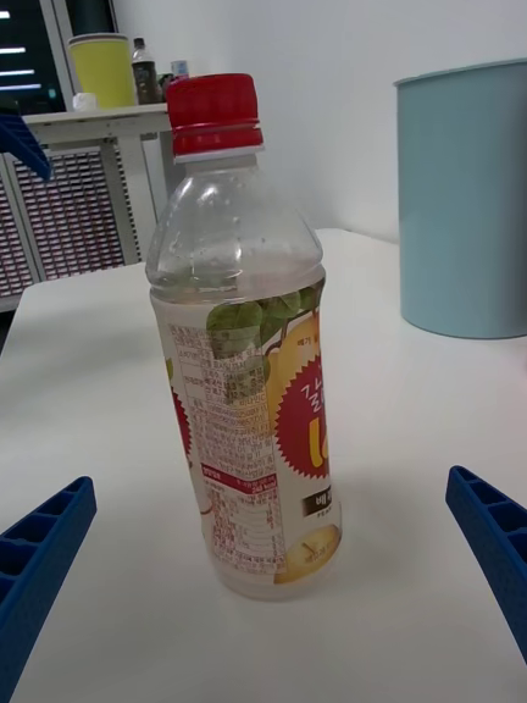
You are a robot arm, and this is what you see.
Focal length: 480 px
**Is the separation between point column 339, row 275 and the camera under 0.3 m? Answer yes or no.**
No

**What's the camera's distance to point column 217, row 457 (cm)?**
18.8 cm

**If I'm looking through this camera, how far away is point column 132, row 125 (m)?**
1.425 m

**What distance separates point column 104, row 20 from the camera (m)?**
2.847 m

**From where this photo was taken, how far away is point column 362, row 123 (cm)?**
81.7 cm

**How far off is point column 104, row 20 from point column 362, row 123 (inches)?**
111.0 in

